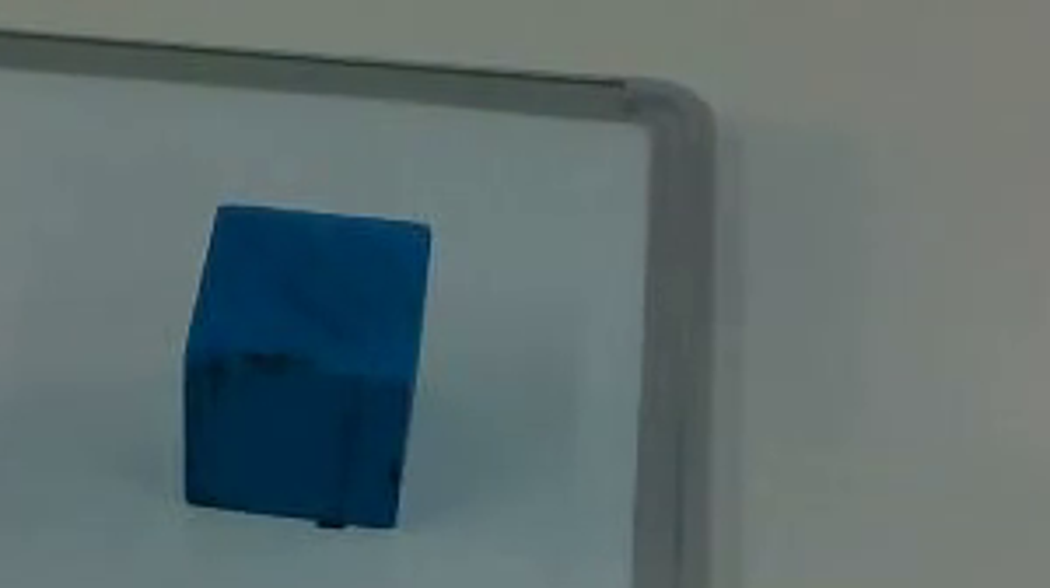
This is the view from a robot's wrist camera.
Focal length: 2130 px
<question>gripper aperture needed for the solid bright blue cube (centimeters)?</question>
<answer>The solid bright blue cube: about 4.9 cm.</answer>
